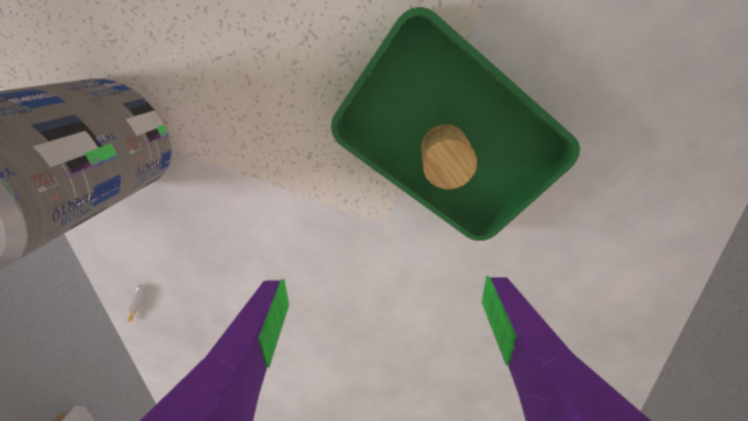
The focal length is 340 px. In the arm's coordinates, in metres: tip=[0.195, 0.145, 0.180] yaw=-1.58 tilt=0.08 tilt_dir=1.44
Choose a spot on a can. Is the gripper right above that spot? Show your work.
Can: pixel (71, 157)
Going straight down, the gripper lands at: (394, 184)
Gap right in the image ≈ -0.153 m
Gap up in the image ≈ 0.044 m
Image right, in the arm's axes = (cos(yaw), sin(yaw)) = (cos(-1.58), sin(-1.58)) = (-0.009, -1.000)
Image up, in the arm's axes = (-sin(yaw), cos(yaw)) = (1.000, -0.009)
Move = gap right × image right + gap up × image up = -0.153 × (-0.009, -1.000) + 0.044 × (1.000, -0.009) = (0.045, 0.153) m
New position = tip + move = (0.195, 0.145) + (0.045, 0.153) = (0.240, 0.298) m
Length of the move = √(0.045² + 0.153²) = 0.159 m
Lined up (within 0.02 m)? 0.159 ≥ 0.02, so no
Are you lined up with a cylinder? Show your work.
Cylinder: pixel (448, 157)
Going straight down, the gripper lands at: (394, 184)
Gap right in the image ≈ 0.030 m
Gap up in the image ≈ 0.033 m
Image right, in the arm's axes = (cos(yaw), sin(yaw)) = (cos(-1.58), sin(-1.58)) = (-0.009, -1.000)
Image up, in the arm's axes = (-sin(yaw), cos(yaw)) = (1.000, -0.009)
Move = gap right × image right + gap up × image up = 0.030 × (-0.009, -1.000) + 0.033 × (1.000, -0.009) = (0.033, -0.030) m
New position = tip + move = (0.195, 0.145) + (0.033, -0.030) = (0.228, 0.115) m
Length of the move = √(0.033² + (-0.030)²) = 0.045 m
Lined up (within 0.02 m)? 0.045 ≥ 0.02, so no
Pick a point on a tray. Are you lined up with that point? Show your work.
Tray: pixel (462, 99)
Going straight down, the gripper lands at: (394, 184)
Gap right in the image ≈ 0.040 m
Gap up in the image ≈ 0.057 m
Image right, in the arm's axes = (cos(yaw), sin(yaw)) = (cos(-1.58), sin(-1.58)) = (-0.009, -1.000)
Image up, in the arm's axes = (-sin(yaw), cos(yaw)) = (1.000, -0.009)
Move = gap right × image right + gap up × image up = 0.040 × (-0.009, -1.000) + 0.057 × (1.000, -0.009) = (0.057, -0.041) m
New position = tip + move = (0.195, 0.145) + (0.057, -0.041) = (0.252, 0.104) m
Length of the move = √(0.057² + (-0.041)²) = 0.070 m
Lined up (within 0.02 m)? 0.070 ≥ 0.02, so no
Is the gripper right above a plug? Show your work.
Plug: pixel (136, 301)
Going straight down, the gripper lands at: (394, 184)
Gap right in the image ≈ -0.229 m
Gap up in the image ≈ -0.113 m
Image right, in the arm's axes = (cos(yaw), sin(yaw)) = (cos(-1.58), sin(-1.58)) = (-0.009, -1.000)
Image up, in the arm's axes = (-sin(yaw), cos(yaw)) = (1.000, -0.009)
Move = gap right × image right + gap up × image up = -0.229 × (-0.009, -1.000) + (-0.113) × (1.000, -0.009) = (-0.111, 0.230) m
New position = tip + move = (0.195, 0.145) + (-0.111, 0.230) = (0.084, 0.375) m
Length of the move = √((-0.111)² + 0.230²) = 0.255 m
Lined up (within 0.02 m)? 0.255 ≥ 0.02, so no
